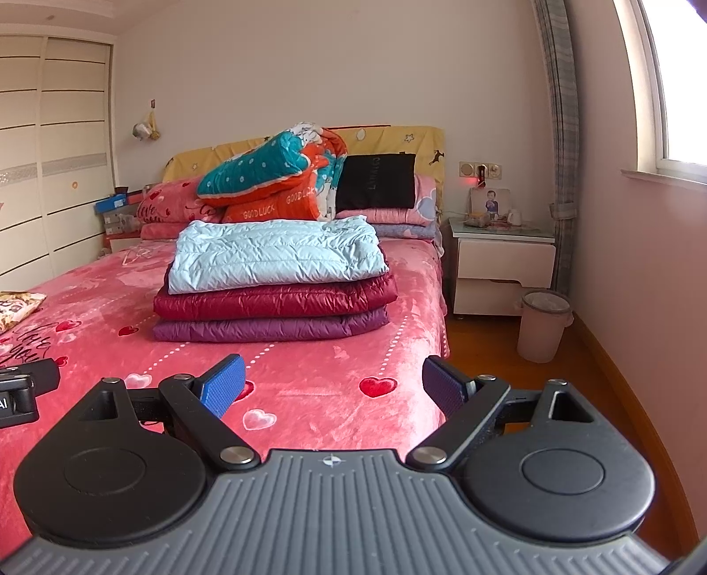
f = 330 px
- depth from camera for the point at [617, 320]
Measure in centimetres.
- 100.9 cm
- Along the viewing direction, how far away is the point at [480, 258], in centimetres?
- 144.0 cm
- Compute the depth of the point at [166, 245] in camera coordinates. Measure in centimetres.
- 147.4 cm
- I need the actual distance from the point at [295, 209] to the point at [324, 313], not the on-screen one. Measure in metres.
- 0.821 m
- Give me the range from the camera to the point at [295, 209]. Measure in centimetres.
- 130.8 cm
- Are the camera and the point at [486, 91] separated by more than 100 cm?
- Yes
